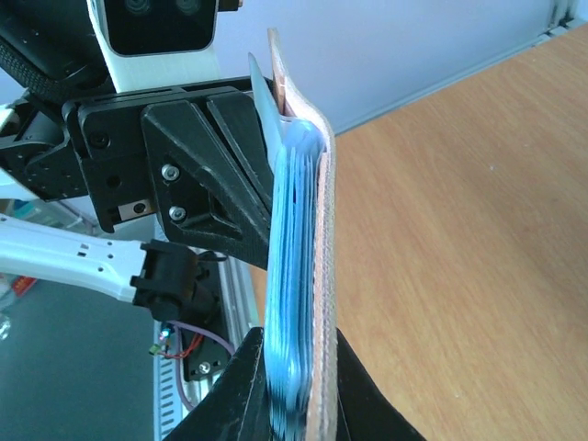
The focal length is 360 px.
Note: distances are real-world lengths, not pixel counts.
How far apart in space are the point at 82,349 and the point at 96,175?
0.551 m

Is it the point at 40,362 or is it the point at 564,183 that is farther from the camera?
the point at 40,362

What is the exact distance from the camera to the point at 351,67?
2.123 feet

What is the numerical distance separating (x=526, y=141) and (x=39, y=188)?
597 millimetres

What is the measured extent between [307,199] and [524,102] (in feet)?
2.074

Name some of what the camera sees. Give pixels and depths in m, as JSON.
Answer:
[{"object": "card holder", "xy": [323, 230], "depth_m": 0.074}]

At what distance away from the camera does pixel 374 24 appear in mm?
600

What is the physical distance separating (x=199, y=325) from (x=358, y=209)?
290mm

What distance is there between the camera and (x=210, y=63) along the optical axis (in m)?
0.166

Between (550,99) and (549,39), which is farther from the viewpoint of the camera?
(549,39)

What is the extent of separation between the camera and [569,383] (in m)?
0.355

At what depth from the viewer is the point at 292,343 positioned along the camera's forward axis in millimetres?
64

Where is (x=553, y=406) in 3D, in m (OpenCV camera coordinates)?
(0.256, 0.184, 0.349)

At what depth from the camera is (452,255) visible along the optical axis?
0.468 meters

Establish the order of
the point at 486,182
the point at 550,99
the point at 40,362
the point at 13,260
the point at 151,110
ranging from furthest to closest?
the point at 40,362
the point at 550,99
the point at 486,182
the point at 13,260
the point at 151,110

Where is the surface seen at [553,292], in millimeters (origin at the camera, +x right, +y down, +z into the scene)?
(296, 84, 403)

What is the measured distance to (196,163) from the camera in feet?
0.441

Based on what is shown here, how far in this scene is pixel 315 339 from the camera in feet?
0.208
